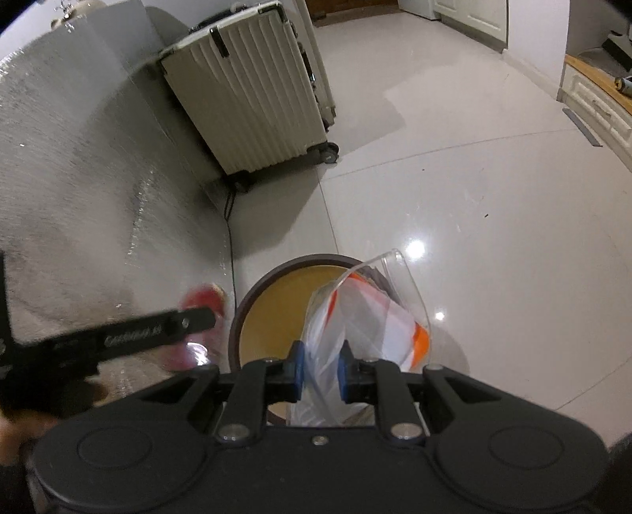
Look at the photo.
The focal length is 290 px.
What distance is the ribbed cream suitcase at (253, 95) from the camera at? Tell me briefly.
Answer:
About 0.651 m from the camera.
Quick one: the point at (189, 164) or the point at (314, 127), which is farther out from the camera? Tell me briefly.
Answer:
The point at (314, 127) sits farther back.
Guess how far the glossy tiled floor at (494, 198) is from the lens. Tell me briefly.
Answer:
About 0.689 m from the camera.
Quick one: the point at (286, 290) or the point at (214, 115), which is farther out from the camera? Tell me briefly.
Answer:
I think the point at (214, 115).
Identify the one closer to the camera: the point at (531, 154) or the point at (445, 82). Tell me briefly.
Answer:
Looks like the point at (531, 154).
Distance of the point at (524, 380) from the lens? Tell me briefly.
Answer:
The point at (524, 380) sits about 0.477 m away.
